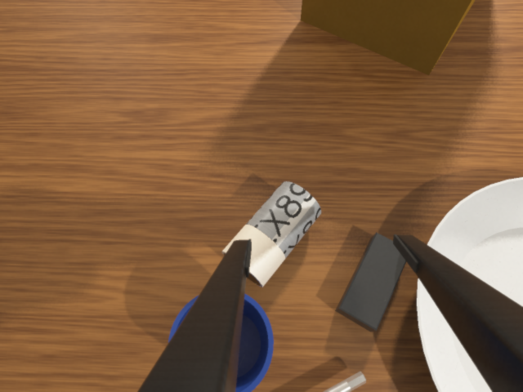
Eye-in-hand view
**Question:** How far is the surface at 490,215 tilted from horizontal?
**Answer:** 35°

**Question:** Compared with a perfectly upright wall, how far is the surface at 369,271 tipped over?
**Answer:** 90°

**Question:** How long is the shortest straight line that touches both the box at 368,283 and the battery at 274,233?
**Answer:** 1.4 inches

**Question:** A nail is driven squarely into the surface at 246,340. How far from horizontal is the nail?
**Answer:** 90°

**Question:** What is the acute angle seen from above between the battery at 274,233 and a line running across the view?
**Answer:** 51°

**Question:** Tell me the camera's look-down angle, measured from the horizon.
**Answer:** 65°

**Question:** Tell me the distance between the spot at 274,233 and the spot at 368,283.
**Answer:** 2.6 inches

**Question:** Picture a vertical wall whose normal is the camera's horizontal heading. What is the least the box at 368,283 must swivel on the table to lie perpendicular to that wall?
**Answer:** 34°

